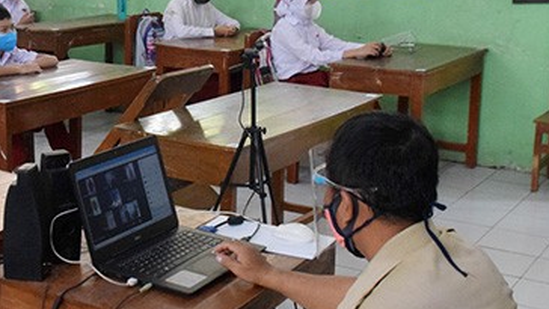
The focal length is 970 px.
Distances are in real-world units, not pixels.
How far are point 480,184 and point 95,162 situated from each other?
12.8ft

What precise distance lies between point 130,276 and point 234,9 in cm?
488

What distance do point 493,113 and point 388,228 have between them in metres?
4.53

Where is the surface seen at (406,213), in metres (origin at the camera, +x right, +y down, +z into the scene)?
(0.20, 0.09, 1.49)

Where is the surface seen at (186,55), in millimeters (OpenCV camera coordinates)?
(-540, -608, 5889)

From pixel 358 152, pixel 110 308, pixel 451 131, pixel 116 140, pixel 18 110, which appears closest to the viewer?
pixel 358 152

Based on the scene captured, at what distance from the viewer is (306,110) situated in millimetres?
3955

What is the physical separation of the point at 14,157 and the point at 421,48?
8.46ft

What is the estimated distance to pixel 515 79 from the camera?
578 cm

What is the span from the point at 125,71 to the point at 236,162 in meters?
1.84

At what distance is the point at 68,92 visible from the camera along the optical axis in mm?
4426

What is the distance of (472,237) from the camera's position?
4594 mm

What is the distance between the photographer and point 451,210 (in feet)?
16.5

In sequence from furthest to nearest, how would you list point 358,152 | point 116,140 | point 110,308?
1. point 116,140
2. point 110,308
3. point 358,152

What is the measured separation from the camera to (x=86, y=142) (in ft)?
20.2

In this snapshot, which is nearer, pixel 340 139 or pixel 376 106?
pixel 340 139

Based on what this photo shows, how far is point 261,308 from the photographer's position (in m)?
1.93

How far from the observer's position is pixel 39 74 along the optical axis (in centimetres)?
482

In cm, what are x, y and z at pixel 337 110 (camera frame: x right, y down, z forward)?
(25, -18, 395)

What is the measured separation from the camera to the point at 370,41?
614cm

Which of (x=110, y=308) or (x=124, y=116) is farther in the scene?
(x=124, y=116)

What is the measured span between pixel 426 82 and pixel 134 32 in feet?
7.60
